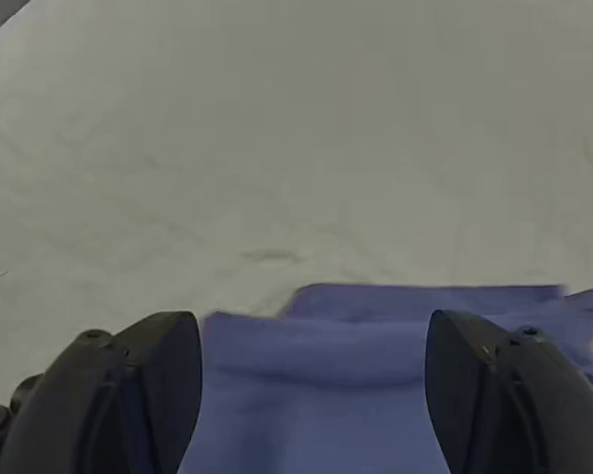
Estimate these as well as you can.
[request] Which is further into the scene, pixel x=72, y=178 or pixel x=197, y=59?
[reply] Of the two, pixel x=72, y=178 and pixel x=197, y=59, the farther is pixel x=197, y=59.
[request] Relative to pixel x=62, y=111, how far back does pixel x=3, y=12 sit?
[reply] The range offset of pixel x=3, y=12 beyond pixel x=62, y=111 is 117.4 centimeters.
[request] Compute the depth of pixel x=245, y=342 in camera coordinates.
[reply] The distance from the camera to pixel x=245, y=342 is 24.9 centimeters.
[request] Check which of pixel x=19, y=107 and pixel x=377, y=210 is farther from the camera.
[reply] Depth comparison of pixel x=19, y=107 and pixel x=377, y=210: the farther is pixel x=19, y=107.
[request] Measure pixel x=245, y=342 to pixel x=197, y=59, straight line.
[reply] The vector from pixel x=245, y=342 to pixel x=197, y=59 has a length of 27.8 centimeters.
